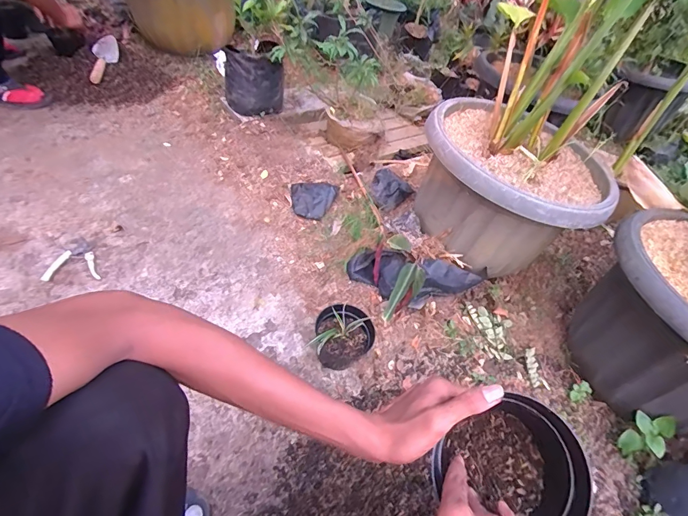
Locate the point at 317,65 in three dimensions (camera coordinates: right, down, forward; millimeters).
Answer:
(-123, -877, 1764)

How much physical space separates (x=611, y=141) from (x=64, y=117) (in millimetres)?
2570

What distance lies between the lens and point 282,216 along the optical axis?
1.205 m

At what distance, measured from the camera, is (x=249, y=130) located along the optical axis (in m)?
1.525

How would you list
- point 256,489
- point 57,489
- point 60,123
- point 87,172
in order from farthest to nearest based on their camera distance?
1. point 60,123
2. point 87,172
3. point 256,489
4. point 57,489

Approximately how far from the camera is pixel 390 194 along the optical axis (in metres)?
1.247

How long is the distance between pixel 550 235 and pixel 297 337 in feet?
2.158

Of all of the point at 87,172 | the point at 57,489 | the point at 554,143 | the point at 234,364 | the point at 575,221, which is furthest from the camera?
the point at 87,172

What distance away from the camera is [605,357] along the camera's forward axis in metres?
0.852

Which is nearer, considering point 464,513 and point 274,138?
point 464,513

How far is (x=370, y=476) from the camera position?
0.657 m

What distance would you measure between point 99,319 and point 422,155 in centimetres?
152.8

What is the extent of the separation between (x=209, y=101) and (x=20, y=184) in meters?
0.798

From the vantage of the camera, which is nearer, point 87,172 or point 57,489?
point 57,489

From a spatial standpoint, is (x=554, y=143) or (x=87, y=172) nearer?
(x=554, y=143)

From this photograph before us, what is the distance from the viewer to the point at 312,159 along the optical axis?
57.43 inches

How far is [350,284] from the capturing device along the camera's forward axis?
3.350ft

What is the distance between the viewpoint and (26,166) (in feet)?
3.879

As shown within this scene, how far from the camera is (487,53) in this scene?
153.7 centimetres

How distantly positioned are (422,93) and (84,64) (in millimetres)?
1432

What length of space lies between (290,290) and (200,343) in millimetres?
662

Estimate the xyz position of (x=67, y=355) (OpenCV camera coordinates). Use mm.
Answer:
(-193, 68, 270)

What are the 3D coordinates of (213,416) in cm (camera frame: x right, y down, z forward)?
(-25.6, 31.0, 75.9)
